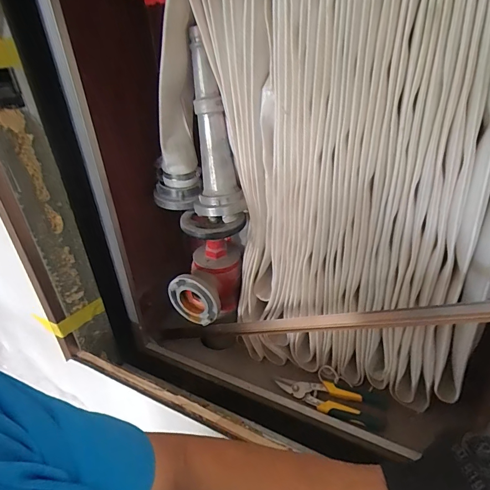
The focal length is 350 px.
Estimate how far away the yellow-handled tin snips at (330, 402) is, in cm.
68.4
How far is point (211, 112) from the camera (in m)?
0.578
